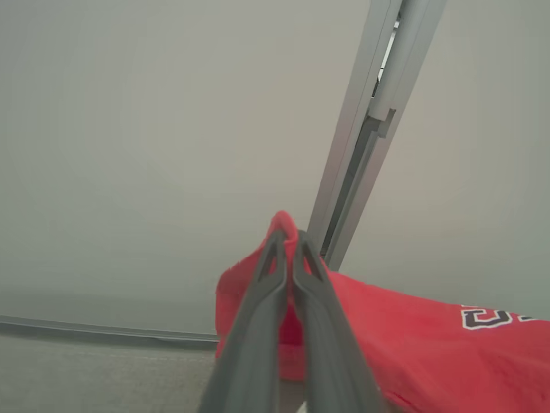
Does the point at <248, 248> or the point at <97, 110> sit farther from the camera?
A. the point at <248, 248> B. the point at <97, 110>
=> A
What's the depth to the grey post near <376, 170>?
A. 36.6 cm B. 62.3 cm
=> A
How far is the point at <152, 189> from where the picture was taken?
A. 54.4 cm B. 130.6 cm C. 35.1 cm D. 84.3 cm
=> C
